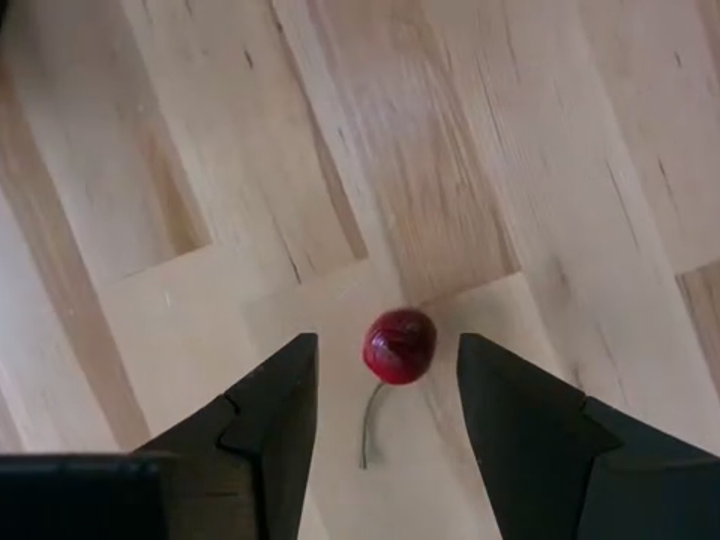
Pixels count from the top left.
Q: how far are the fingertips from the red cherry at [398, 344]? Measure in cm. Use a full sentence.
From the fingertips, the distance to the red cherry at [398, 344] comes to 3.0 cm.
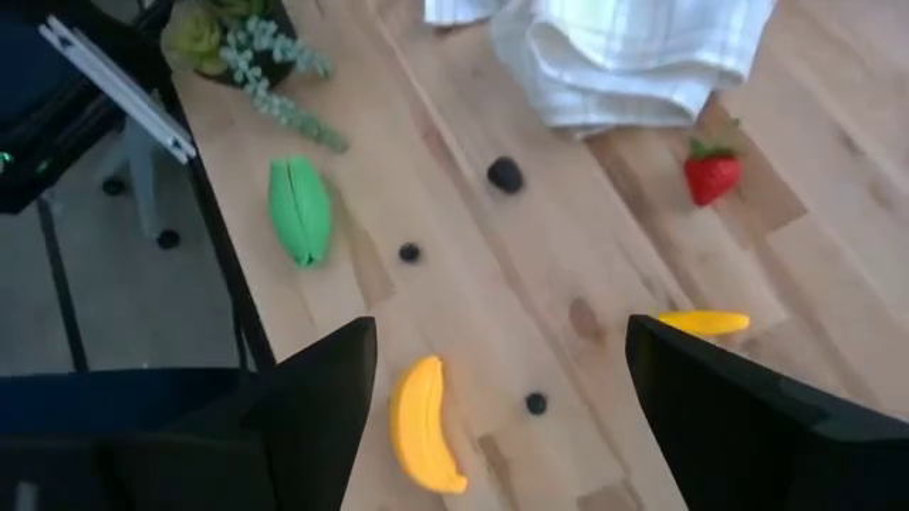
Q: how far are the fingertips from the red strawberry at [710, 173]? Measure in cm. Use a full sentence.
From the fingertips, the distance to the red strawberry at [710, 173] comes to 23.1 cm.
